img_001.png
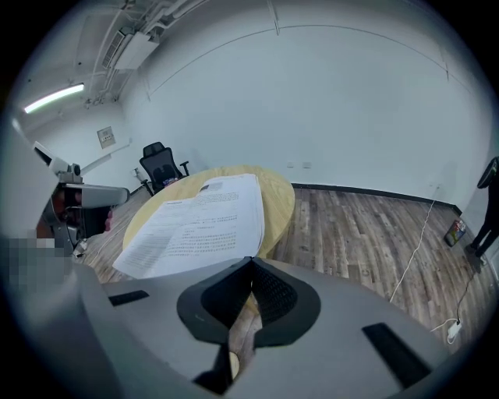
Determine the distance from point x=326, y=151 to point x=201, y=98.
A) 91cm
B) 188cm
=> B)
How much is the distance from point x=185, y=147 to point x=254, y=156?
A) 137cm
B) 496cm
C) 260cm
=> A)
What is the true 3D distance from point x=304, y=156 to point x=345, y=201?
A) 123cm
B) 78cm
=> B)
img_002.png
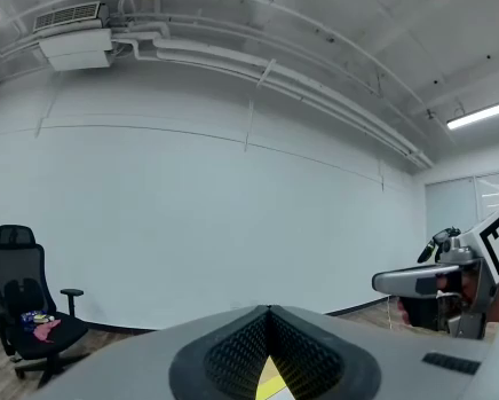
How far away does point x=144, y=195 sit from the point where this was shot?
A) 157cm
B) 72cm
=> A)
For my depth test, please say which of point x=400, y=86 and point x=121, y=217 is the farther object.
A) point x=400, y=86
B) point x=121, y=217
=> A)
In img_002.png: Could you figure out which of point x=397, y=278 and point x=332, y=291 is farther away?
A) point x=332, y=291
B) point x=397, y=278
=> A)
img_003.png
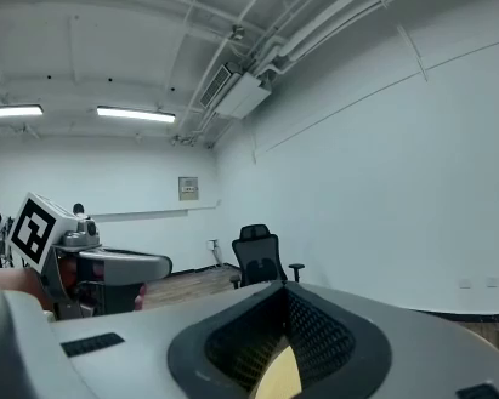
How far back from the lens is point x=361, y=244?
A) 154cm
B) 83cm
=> A)
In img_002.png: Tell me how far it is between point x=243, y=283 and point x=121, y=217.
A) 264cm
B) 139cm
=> B)
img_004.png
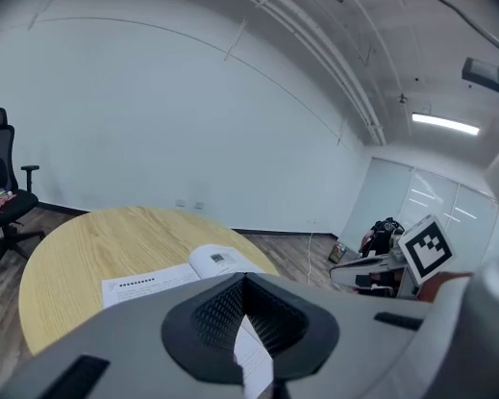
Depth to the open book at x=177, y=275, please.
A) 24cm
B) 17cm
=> A)
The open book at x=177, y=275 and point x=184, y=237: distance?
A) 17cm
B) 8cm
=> A)
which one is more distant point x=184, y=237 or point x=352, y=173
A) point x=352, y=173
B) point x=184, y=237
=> A)
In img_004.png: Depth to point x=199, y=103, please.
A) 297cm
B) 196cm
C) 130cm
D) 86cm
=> C)
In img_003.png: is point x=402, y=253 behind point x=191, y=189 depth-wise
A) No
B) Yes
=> A)
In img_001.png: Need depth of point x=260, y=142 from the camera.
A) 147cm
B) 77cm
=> A)
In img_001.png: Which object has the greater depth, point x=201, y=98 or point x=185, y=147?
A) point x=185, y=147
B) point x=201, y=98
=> A)
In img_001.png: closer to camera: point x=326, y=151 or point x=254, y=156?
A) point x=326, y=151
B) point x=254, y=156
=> A)
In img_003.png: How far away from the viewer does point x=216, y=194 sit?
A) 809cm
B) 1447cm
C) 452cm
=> C)
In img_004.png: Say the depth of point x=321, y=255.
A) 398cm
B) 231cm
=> B)
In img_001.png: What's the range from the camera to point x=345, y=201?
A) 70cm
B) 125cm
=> B)
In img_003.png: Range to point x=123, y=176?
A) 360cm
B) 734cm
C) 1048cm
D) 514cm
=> A)
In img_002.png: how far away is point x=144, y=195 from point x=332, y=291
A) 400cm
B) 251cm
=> B)
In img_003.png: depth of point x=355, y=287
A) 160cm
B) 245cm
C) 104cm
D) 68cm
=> A)
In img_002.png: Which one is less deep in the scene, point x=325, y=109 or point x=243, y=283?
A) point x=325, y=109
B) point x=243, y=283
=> B)
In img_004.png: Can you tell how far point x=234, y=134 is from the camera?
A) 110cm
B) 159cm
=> B)
